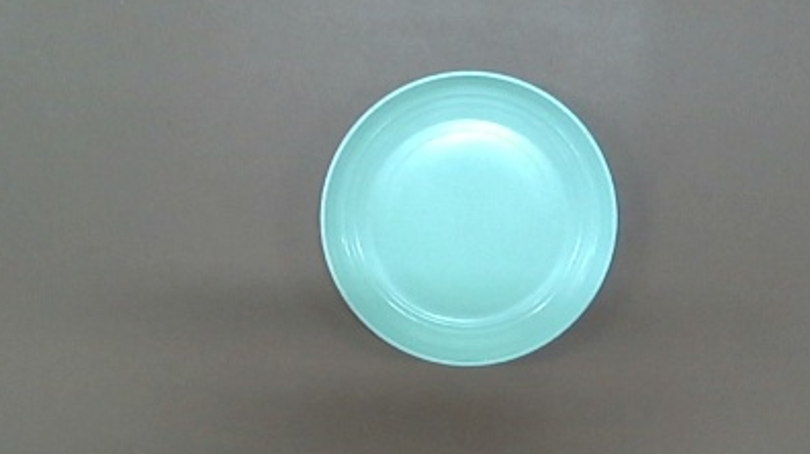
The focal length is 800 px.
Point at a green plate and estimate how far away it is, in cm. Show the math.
Position in the image: (469, 205)
Endpoints: (322, 218), (616, 218)
Apparent size = 616 - 322 = 294 px
True size ≈ 19.6 cm
Depth = focal length · true size / apparent size = 800 · 19.6 / 294 = 53.3 cm
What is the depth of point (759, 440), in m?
0.578
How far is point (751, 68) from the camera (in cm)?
53.6
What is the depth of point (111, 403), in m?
0.575
